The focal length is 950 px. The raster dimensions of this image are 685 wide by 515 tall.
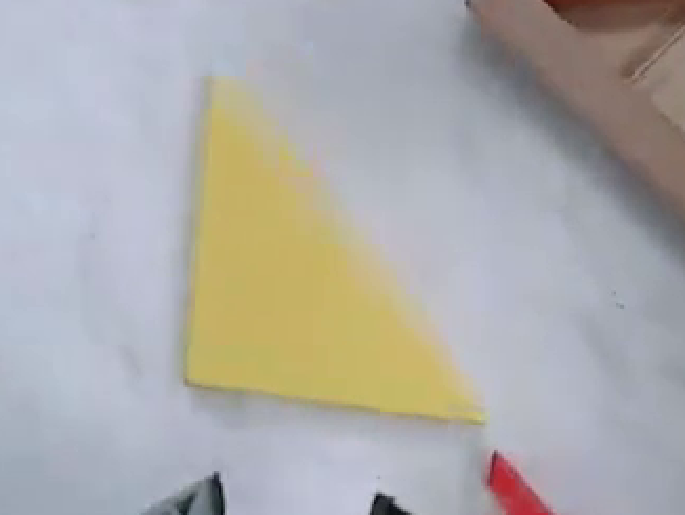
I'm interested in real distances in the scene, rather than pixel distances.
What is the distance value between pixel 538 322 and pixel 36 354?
0.369 ft

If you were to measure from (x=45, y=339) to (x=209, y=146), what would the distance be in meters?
0.06

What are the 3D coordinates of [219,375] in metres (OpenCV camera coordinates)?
(-0.027, 0.026, 0.207)

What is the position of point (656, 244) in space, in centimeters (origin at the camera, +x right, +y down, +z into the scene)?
(6.0, -0.2, 19.1)

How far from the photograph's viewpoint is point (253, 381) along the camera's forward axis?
0.675ft

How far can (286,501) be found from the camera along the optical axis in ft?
0.68

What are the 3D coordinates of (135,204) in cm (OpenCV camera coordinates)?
(-4.6, -1.2, 21.1)

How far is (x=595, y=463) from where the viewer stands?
0.636 ft

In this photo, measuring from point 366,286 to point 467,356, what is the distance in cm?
2.5

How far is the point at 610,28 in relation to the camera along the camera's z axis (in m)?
0.19

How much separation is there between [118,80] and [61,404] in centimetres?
7.5

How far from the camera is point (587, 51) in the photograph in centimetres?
18.7

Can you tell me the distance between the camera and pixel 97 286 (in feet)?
0.70

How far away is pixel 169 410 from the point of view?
0.21 meters

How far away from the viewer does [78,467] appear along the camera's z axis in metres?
0.21

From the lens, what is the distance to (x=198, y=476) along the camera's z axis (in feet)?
0.69

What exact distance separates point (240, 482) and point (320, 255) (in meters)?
0.05

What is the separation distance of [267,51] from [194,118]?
0.83 inches
